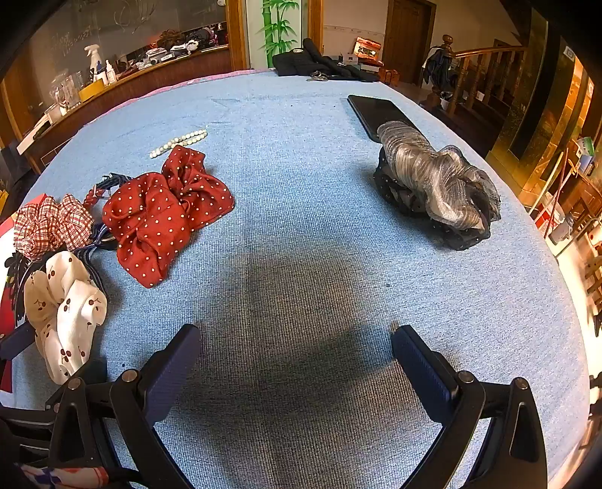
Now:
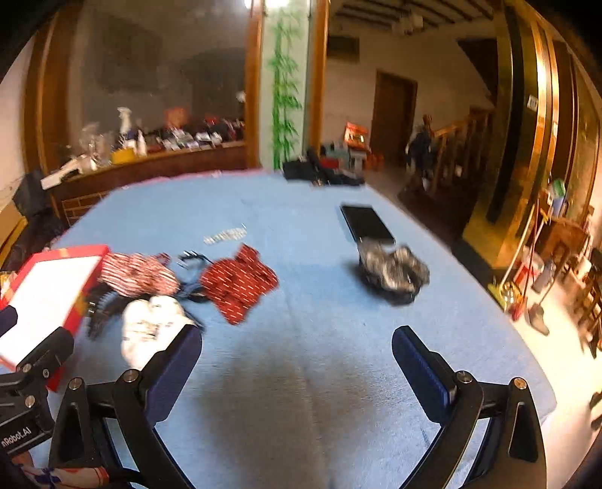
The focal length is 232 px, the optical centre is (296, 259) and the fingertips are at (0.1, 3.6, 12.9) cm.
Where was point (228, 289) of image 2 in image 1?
[138, 227]
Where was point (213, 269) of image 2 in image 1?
[119, 197]
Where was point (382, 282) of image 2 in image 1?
[428, 204]
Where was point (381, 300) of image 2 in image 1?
[417, 237]
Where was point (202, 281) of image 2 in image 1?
[105, 220]
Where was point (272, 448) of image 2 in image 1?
out of view
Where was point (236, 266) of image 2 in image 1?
[157, 184]
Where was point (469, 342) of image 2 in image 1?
[530, 314]
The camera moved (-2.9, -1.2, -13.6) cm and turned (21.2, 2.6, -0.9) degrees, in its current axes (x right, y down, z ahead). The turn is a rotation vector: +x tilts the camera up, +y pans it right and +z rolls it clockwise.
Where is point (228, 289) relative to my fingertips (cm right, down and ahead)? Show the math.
Same point in image 1: (138, 227)
Lens distortion: too large to triangulate
Depth by eye ≈ 25.4 cm
Right of the camera ≈ -7.8 cm
Down from the camera ≈ 3.4 cm
From the fingertips = (right, down, depth) − fingertips = (-7.8, 3.4, 25.4) − (0.1, 3.6, 12.9) = (-7.9, -0.2, 12.5) cm
Between the fingers? no
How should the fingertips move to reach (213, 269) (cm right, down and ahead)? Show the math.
Same point in image 1: (119, 197)
Lens distortion: too large to triangulate
Depth by eye ≈ 26.0 cm
Right of the camera ≈ -9.7 cm
Down from the camera ≈ 1.1 cm
From the fingertips = (right, down, depth) − fingertips = (-9.7, 1.1, 26.0) − (0.1, 3.6, 12.9) = (-9.8, -2.5, 13.1) cm
Between the fingers? no
